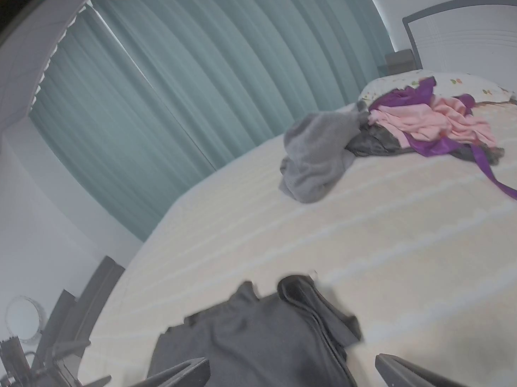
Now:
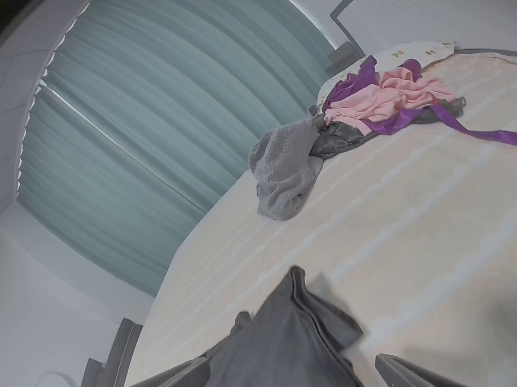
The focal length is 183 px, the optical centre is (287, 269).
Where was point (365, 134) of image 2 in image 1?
[402, 146]
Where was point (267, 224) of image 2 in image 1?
[286, 201]
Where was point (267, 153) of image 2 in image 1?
[307, 133]
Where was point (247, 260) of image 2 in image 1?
[257, 231]
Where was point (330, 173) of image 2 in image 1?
[360, 172]
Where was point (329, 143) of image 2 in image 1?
[366, 143]
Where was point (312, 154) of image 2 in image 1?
[347, 147]
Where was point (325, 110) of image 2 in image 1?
[372, 110]
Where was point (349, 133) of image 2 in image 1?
[388, 140]
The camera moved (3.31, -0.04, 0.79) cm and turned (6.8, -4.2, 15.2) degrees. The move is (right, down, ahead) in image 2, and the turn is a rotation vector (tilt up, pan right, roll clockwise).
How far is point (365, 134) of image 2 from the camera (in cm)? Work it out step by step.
In image 1: (402, 146)
Lens distortion: too large to triangulate
Depth by eye ≈ 29.2 cm
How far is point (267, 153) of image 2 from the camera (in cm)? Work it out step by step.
In image 1: (307, 133)
Lens distortion: too large to triangulate
Depth by eye ≈ 30.2 cm
